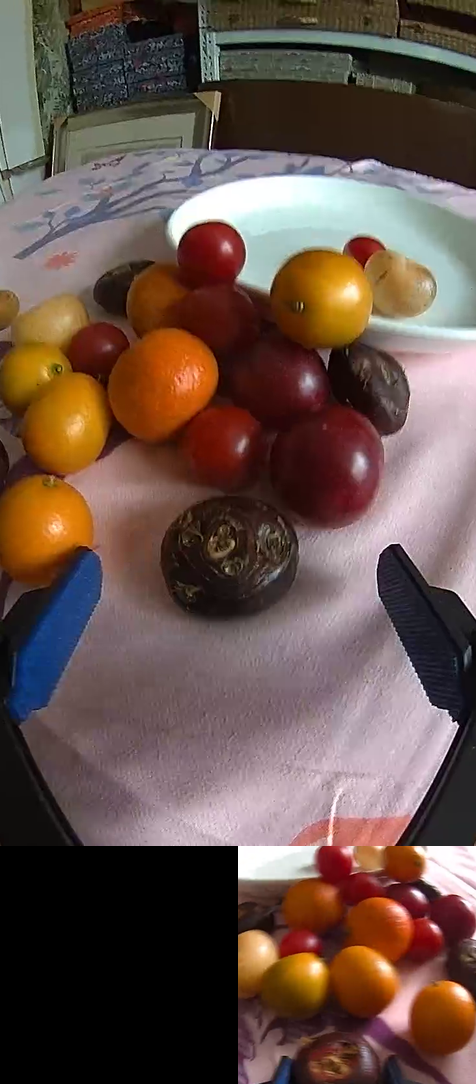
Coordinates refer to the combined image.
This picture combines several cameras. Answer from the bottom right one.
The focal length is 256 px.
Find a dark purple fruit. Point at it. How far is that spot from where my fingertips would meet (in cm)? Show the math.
Where the fingertips would meet: at (337, 1068), depth ≈ 13.1 cm
Dark purple fruit: at (337, 1080), depth ≈ 10.2 cm
Ahead = object depth - fingertip depth = 10.2 - 13.1 = -2.9 cm
Right of the fingertips ≈ 0.0 cm
Down from the fingertips ≈ -0.2 cm
Distance = sqrt(ahead^2 + right^2 + down^2) = sqrt((-2.9)^2 + 0.0^2 + (-0.2)^2) = 2.9 cm
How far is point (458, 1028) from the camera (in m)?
0.110
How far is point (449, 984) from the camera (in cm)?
11.8
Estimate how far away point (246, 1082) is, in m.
0.123
